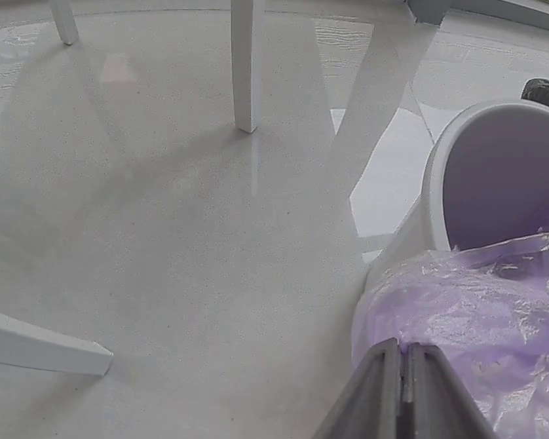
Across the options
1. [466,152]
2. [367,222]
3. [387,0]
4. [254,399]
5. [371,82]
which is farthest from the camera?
[387,0]

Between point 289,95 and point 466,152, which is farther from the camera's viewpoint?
point 289,95

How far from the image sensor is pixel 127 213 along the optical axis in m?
0.408

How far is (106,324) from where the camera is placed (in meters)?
0.361

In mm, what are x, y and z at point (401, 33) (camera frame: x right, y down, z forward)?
(229, -364, 567)

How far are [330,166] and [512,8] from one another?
0.688m

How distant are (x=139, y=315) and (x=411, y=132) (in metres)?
0.428

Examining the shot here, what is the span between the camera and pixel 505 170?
0.244m

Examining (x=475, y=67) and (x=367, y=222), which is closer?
(x=367, y=222)

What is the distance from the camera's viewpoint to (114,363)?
1.136ft

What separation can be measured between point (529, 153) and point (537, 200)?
0.053m

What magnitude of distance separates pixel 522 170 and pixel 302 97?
334 millimetres

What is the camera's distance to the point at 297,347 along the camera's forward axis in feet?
1.166

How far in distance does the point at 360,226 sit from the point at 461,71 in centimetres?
39.5

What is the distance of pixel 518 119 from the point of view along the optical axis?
20.4 centimetres

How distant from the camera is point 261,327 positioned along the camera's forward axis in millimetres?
363

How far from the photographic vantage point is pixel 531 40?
605 mm

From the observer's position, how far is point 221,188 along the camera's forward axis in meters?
0.424

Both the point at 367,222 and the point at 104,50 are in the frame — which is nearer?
the point at 367,222

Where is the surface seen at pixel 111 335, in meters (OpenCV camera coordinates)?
(-0.174, 0.120, 0.356)

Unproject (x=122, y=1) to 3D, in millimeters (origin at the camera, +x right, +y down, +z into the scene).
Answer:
(-306, -374, 557)

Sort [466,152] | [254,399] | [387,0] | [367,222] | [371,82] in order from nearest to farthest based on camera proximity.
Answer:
[466,152], [254,399], [367,222], [371,82], [387,0]

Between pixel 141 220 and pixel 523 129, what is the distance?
40.5 cm
